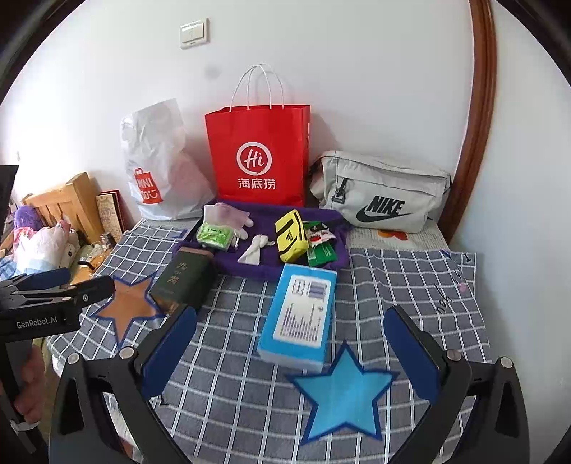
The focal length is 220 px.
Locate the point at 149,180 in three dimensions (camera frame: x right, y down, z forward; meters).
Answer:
(-0.334, -0.131, 0.459)

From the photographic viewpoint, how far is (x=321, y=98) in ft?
1.614

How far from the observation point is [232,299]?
381mm

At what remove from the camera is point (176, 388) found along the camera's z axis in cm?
24.2

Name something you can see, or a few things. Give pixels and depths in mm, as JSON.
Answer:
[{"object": "blue tissue pack", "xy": [298, 314], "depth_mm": 294}]

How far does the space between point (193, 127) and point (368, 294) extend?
63.5 cm

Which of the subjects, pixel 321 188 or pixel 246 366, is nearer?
pixel 246 366

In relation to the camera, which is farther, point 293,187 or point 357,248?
point 293,187

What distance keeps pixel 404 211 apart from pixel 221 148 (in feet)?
1.530

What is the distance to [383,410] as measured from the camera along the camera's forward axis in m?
0.210

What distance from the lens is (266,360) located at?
28.3 centimetres

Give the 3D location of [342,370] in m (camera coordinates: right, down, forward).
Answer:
(0.084, 0.203, 0.272)

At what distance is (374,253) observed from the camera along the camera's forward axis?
1.523 ft

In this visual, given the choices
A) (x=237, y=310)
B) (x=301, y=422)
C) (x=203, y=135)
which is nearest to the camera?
(x=301, y=422)

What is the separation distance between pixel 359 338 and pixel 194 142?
664 millimetres

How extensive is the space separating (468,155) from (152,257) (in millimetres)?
912

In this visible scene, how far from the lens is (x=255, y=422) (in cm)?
21.4

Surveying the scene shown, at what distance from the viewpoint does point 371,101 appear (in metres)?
0.475
